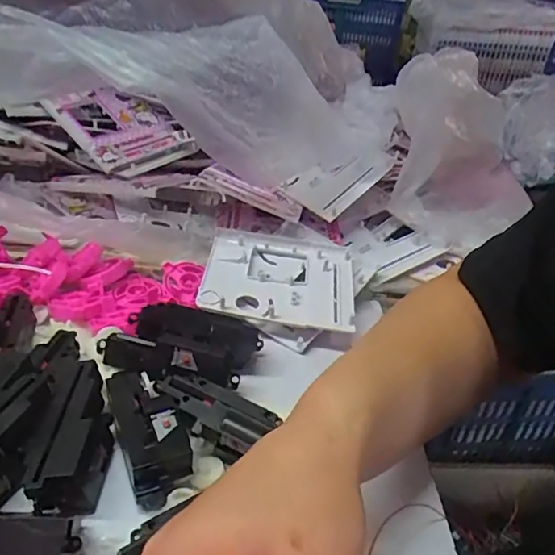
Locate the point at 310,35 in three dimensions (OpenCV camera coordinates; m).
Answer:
(0.050, -0.357, 0.784)

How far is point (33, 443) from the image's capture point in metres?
0.319

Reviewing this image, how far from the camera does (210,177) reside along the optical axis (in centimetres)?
58.3

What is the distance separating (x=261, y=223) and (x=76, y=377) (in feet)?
0.981

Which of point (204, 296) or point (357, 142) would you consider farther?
point (357, 142)

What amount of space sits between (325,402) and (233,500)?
69 mm

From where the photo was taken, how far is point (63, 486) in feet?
0.983

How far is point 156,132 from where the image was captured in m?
0.678

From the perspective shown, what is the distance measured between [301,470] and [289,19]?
0.685 meters

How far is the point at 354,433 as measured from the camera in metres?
0.220

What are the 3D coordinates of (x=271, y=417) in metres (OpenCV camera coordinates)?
(-0.004, 0.094, 0.357)

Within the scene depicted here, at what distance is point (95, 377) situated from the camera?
361 mm

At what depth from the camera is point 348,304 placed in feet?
1.581

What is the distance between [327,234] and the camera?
23.08 inches

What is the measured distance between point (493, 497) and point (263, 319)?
0.785 metres

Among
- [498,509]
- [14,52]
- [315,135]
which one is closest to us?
[14,52]

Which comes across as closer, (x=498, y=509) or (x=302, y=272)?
(x=302, y=272)

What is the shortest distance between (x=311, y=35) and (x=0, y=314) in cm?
59.3

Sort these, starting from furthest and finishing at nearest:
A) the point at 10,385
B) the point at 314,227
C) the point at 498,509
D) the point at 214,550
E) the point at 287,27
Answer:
the point at 498,509 > the point at 287,27 > the point at 314,227 > the point at 10,385 > the point at 214,550

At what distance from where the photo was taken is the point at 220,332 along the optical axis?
414 mm

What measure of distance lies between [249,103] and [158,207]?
0.737 ft

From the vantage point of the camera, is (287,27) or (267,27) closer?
(267,27)

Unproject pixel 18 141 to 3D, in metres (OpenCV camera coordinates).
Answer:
(-0.289, -0.152, 0.593)
